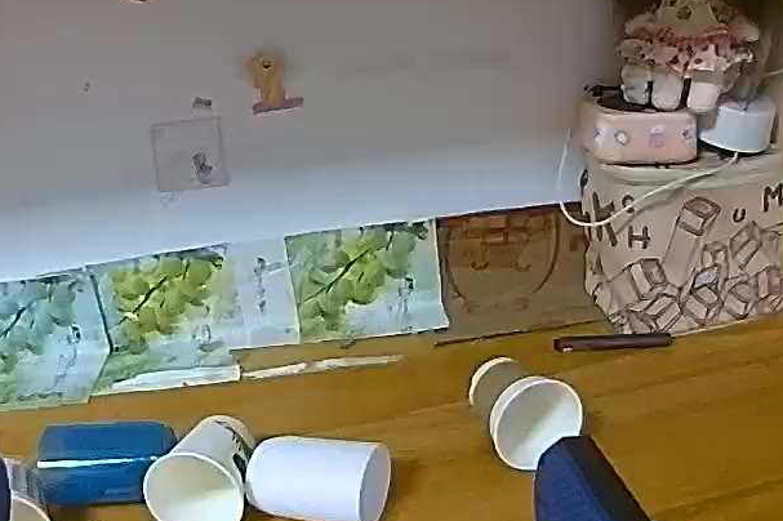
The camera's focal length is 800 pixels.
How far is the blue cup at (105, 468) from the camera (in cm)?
60.5
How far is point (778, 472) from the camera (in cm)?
47.3
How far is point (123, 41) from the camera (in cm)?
74.1
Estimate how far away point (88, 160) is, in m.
0.78
